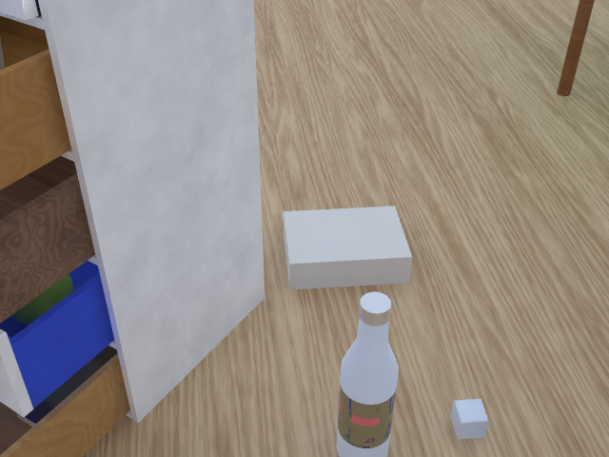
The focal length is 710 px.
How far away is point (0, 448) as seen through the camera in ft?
2.652

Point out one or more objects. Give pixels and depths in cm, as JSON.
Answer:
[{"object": "bottle", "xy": [367, 384], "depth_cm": 71.7}, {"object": "block", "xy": [469, 419], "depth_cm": 81.9}, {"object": "box", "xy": [345, 248], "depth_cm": 103.5}]

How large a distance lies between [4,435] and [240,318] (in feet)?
1.066

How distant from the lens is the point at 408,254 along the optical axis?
3.359 ft

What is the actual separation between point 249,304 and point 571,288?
1.546ft

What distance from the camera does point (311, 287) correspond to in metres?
1.037

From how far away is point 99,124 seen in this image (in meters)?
0.630

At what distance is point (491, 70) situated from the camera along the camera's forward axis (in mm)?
1623

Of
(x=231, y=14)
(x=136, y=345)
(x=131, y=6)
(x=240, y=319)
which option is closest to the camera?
(x=131, y=6)

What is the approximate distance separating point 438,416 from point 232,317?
11.73 inches

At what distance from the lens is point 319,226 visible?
1076 millimetres

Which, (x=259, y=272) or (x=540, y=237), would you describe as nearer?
(x=259, y=272)

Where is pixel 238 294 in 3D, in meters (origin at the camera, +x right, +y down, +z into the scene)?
(-0.089, 0.089, 0.954)

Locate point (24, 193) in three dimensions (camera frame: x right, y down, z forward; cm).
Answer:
(-30.9, -3.8, 78.4)

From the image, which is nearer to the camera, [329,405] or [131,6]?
[131,6]

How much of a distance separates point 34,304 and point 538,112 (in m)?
1.096

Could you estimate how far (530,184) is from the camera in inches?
49.60

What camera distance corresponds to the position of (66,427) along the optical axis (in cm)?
76.1
